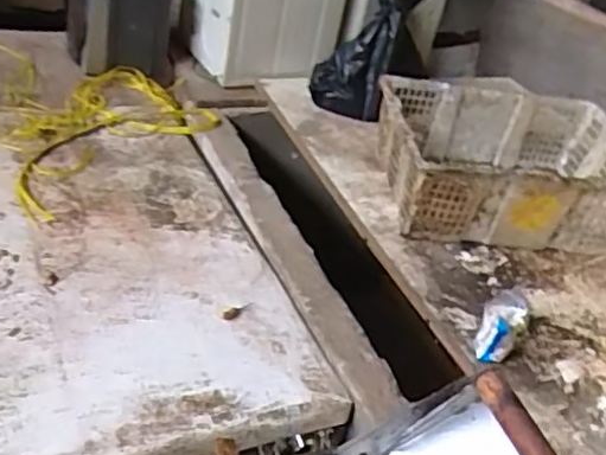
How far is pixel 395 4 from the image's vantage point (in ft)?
5.05

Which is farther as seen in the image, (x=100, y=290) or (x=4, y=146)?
(x=4, y=146)

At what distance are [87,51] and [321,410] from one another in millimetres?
995

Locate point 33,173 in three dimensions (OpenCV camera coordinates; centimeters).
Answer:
(-49.2, -9.9, 124.4)

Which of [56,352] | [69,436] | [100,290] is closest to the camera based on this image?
[69,436]

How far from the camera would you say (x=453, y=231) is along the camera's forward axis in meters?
1.25

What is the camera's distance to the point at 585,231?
1269 mm

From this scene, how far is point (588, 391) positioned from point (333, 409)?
1.233 feet

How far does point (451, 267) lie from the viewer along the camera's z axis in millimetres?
1199

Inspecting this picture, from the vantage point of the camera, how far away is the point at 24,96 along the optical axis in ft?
4.73

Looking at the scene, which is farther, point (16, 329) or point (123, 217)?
point (123, 217)

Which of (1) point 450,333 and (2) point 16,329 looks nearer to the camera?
(2) point 16,329

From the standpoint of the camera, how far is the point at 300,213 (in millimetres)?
1631

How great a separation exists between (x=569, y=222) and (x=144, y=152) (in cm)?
81.9

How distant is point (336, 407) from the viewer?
0.94 metres

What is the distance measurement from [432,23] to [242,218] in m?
0.89

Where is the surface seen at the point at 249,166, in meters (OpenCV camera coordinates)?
(-0.108, -0.124, 1.396)

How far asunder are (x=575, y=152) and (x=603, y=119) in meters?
0.09

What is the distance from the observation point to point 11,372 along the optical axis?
2.877 feet

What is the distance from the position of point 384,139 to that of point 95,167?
22.49 inches

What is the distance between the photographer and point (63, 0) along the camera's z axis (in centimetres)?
249.9

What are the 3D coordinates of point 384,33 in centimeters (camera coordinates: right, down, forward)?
(18.0, -42.9, 154.3)

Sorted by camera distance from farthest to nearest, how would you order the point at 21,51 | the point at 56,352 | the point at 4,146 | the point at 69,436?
the point at 21,51 → the point at 4,146 → the point at 56,352 → the point at 69,436
